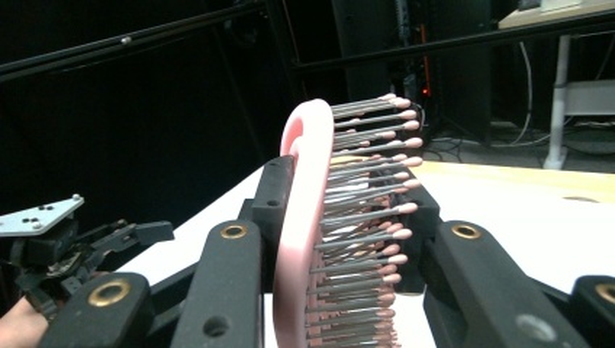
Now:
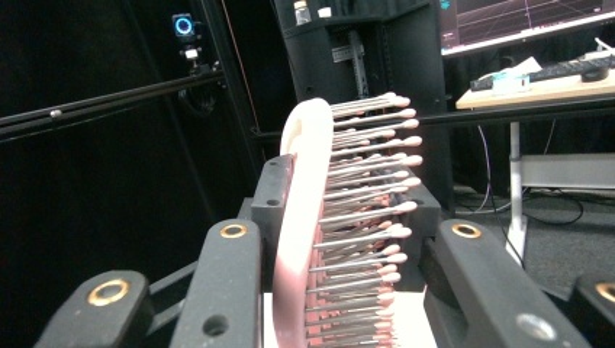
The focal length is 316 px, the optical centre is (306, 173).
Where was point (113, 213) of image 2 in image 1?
[175, 135]
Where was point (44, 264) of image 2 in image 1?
[126, 173]
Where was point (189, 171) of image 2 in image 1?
[236, 100]
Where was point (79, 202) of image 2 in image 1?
[147, 123]
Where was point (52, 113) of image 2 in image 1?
[123, 41]
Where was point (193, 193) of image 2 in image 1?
[240, 121]
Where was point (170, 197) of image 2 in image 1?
[221, 124]
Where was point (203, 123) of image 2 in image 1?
[247, 55]
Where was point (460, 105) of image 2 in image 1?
[504, 24]
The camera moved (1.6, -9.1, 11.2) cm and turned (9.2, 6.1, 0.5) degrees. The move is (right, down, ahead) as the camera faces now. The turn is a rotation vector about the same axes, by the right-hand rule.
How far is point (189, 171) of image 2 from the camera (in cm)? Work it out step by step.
Match in image 1: (236, 100)
Lens distortion: small
Without the rotation = (236, 100) rotated by (-9.2, -6.1, -0.5) degrees = (201, 151)
Shift in y = 151 − 171 = -20 px
Pixels from centre = 151 − 173 = -22 px
Depth = (focal length × move down − pixels from centre × move ahead) / shift = (316 × (-9.1) − (-22) × 11.2) / (-20) = (-2875.6 − (-246.4)) / (-20) = -2629.2 / (-20) = 131.5 cm
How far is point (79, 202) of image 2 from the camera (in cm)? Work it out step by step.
Match in image 1: (147, 123)
Lens distortion: small
Without the rotation = (147, 123) rotated by (-9.2, -6.1, -0.5) degrees = (104, 174)
Shift in y = 174 − 202 = -28 px
Pixels from centre = 174 − 173 = 1 px
Depth = (focal length × move down − pixels from centre × move ahead) / shift = (316 × (-9.1) − 1 × 11.2) / (-28) = (-2875.6 − 11.2) / (-28) = -2886.8 / (-28) = 103.1 cm
